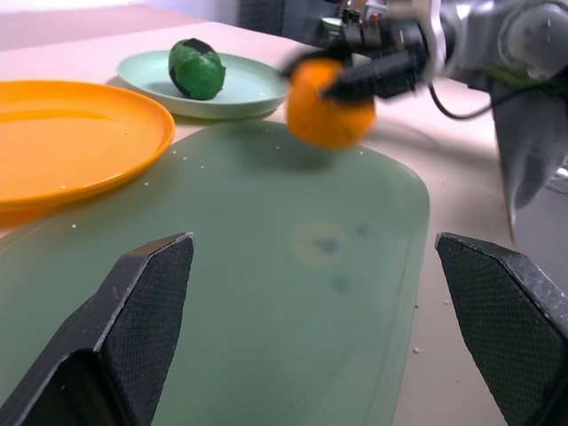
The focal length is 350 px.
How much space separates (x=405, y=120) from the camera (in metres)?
0.438

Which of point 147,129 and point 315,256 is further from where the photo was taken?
point 147,129

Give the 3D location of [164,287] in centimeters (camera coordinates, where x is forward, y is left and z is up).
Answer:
(8.0, 2.7, -1.6)

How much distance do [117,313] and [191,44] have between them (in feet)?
1.225

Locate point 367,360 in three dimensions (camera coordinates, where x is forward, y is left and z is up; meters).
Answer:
(0.162, -0.039, -0.068)

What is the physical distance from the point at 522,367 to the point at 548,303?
0.015 meters

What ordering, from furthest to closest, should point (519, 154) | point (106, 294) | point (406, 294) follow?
point (519, 154)
point (406, 294)
point (106, 294)

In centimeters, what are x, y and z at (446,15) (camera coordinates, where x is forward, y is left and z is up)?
(28.3, -13.2, 16.3)

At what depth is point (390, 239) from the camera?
23.9 centimetres

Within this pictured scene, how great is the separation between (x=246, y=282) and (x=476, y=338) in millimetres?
126

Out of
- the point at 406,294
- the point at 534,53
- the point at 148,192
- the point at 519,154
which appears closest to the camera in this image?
the point at 406,294

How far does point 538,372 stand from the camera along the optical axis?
6.3 cm

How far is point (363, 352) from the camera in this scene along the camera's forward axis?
165 mm

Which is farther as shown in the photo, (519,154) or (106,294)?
(519,154)

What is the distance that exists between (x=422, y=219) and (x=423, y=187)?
0.051 m

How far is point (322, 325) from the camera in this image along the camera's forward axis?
0.175m

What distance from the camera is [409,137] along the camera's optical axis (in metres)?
0.396

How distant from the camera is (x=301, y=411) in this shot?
139 millimetres

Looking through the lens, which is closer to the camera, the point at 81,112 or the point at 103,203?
the point at 103,203

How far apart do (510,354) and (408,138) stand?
0.356 m

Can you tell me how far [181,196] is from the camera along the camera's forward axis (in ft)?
0.790

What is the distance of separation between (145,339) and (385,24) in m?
0.287

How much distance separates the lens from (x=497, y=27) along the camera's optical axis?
29.6cm
